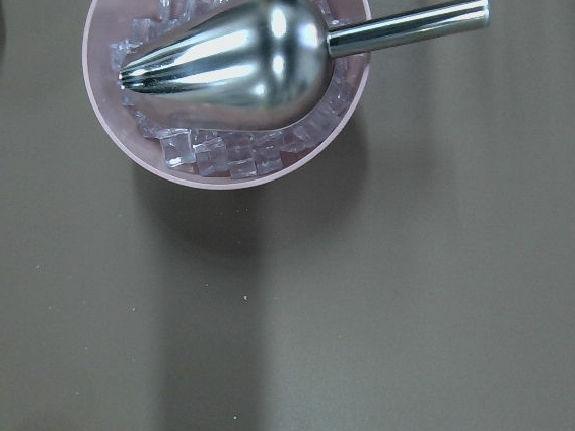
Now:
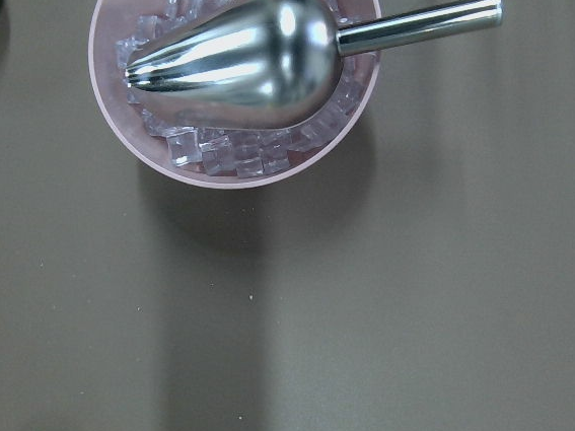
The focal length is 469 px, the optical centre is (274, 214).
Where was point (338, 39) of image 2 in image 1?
[328, 40]
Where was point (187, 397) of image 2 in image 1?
[181, 397]
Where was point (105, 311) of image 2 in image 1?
[101, 312]
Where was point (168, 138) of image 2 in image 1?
[162, 139]
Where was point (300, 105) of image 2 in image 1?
[292, 107]
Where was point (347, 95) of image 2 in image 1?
[338, 97]
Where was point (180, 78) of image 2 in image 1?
[173, 80]
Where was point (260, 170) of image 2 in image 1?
[253, 171]
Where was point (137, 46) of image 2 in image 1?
[131, 48]
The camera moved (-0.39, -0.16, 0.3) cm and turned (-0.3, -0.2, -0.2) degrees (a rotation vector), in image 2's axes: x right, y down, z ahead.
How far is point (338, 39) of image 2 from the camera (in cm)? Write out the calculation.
Match in image 1: (328, 40)
Lens distortion: small
Corrected for the turn = (328, 40) rotated by (0.3, 0.2, 0.2) degrees = (330, 37)
Parallax in x = 330 − 338 = -8 px, too small to triangulate
Depth ≈ 29.1 cm
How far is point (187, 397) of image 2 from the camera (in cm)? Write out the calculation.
Match in image 1: (181, 397)
Lens distortion: small
Corrected for the turn = (181, 397) rotated by (0.3, 0.2, 0.2) degrees = (182, 394)
Parallax in x = 182 − 187 = -5 px, too small to triangulate
Depth ≈ 39.3 cm
